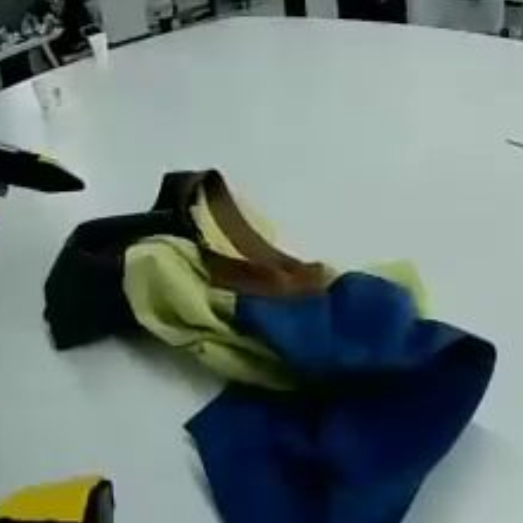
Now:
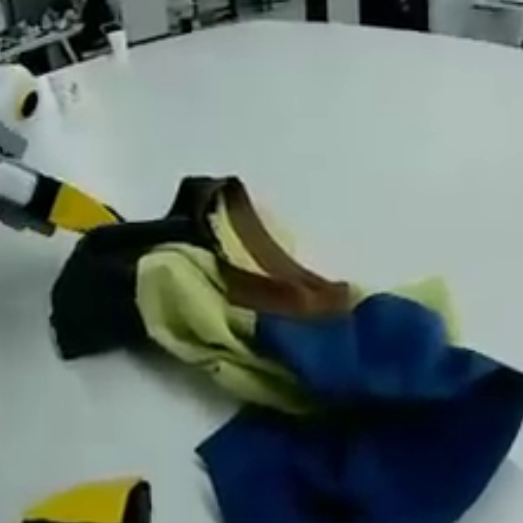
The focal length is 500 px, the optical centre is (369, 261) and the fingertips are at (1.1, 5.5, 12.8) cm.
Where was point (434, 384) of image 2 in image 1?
[401, 355]
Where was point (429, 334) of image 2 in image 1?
[398, 309]
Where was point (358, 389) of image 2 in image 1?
[332, 362]
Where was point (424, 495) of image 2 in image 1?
[395, 459]
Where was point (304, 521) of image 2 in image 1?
[285, 487]
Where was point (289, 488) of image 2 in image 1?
[271, 457]
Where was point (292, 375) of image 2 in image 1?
[272, 352]
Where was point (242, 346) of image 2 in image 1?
[224, 326]
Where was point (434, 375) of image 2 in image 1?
[402, 346]
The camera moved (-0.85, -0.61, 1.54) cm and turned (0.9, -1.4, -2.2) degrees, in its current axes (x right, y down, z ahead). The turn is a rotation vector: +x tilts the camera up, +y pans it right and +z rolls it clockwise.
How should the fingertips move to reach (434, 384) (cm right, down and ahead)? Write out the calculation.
Match in image 1: (401, 355)
Lens distortion: too large to triangulate
Depth by eye ~ 19.4 cm
Right of the camera = (x - centre x) * depth / focal length = (434 - 369) * 19.4 / 500 = 2.5 cm
Down from the camera = (y - centre y) * depth / focal length = (384 - 261) * 19.4 / 500 = 4.8 cm
From the fingertips = (right, down, depth) - fingertips = (2.5, 4.8, 19.4) - (1.1, 5.5, 12.8) = (1.4, -0.7, 6.6) cm
Between the fingers? no
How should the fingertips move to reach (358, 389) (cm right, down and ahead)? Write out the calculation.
Match in image 1: (332, 362)
Lens distortion: too large to triangulate
Depth by eye ~ 19.7 cm
Right of the camera = (x - centre x) * depth / focal length = (358 - 369) * 19.7 / 500 = -0.4 cm
Down from the camera = (y - centre y) * depth / focal length = (389 - 261) * 19.7 / 500 = 5.0 cm
From the fingertips = (right, down, depth) - fingertips = (-0.4, 5.0, 19.7) - (1.1, 5.5, 12.8) = (-1.5, -0.5, 6.9) cm
Between the fingers? no
